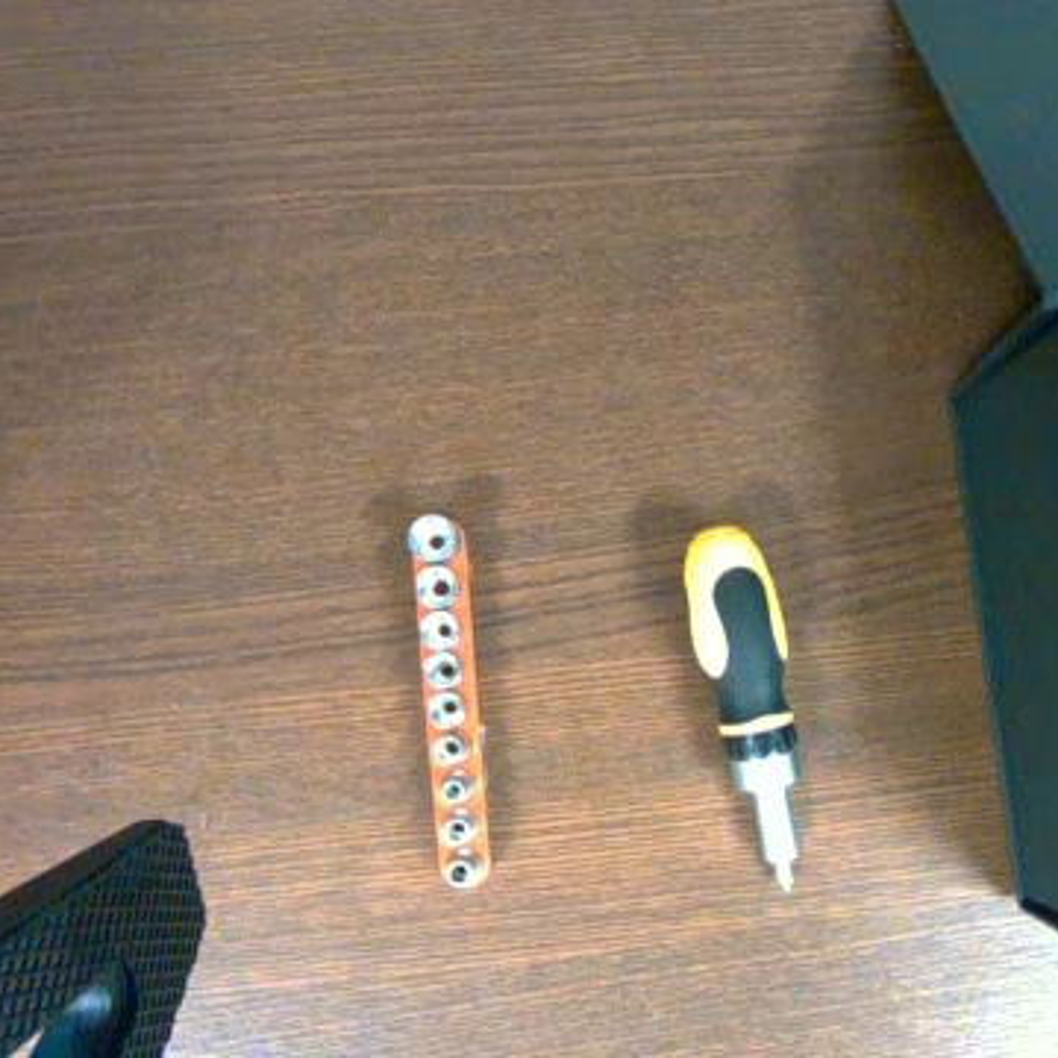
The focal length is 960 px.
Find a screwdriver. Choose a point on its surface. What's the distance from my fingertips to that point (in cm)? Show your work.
Where the fingertips would meet: at (645, 870), depth ≈ 9.5 cm
Screwdriver: at (742, 645), depth ≈ 30.2 cm
Forward = object depth − fingertip depth = 30.2 − 9.5 = 20.7 cm
Right of the fingertips ≈ 2.8 cm
Down from the fingertips ≈ 0.2 cm
Total distance = √(forward² + right² + down²) = √(20.7² + 2.8² + 0.2²) = 20.9 cm
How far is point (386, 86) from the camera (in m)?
0.361
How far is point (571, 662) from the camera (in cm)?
32.8
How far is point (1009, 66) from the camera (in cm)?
33.8
